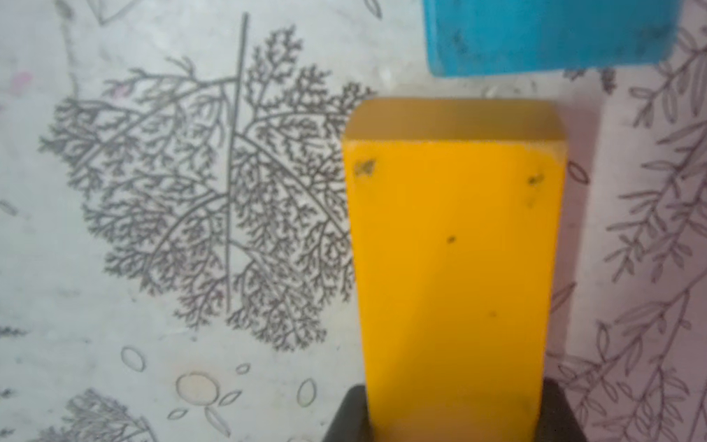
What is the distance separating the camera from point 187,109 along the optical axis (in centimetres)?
7.9

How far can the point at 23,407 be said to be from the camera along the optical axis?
12.5 cm

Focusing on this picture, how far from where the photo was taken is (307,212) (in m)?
0.086

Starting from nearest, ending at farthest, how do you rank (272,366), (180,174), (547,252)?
(547,252) → (180,174) → (272,366)

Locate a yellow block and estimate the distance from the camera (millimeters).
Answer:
(454,259), 69 millimeters

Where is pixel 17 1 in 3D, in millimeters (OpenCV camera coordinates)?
(-47, -30, 75)

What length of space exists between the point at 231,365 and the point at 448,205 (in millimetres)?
65

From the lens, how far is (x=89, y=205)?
3.63 inches

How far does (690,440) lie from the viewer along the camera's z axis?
102 mm

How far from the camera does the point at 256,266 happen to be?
0.309 feet

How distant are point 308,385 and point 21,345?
5.7cm

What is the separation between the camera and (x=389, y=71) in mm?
70

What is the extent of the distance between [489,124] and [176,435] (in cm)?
10.0

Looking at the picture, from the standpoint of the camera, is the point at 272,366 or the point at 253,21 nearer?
the point at 253,21

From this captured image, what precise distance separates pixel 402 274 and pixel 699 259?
56mm

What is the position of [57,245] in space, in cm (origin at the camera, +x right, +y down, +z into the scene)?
(-5.1, 0.3, 9.8)

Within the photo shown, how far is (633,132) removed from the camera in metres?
0.067

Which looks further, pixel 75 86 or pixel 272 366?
pixel 272 366
